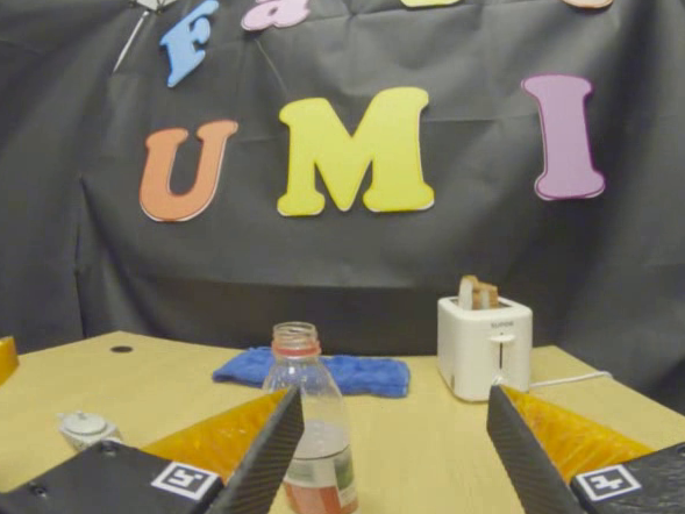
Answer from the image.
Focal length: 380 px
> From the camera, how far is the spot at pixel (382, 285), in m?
Approximately 0.795 meters
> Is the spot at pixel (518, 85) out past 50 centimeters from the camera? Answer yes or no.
Yes
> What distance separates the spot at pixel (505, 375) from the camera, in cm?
Approximately 50.6 centimeters
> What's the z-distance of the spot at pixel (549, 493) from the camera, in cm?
Approximately 6.7 centimeters
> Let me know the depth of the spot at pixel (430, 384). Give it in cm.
Approximately 63.9 centimeters
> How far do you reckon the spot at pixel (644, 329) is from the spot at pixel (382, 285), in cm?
Approximately 59.1 centimeters
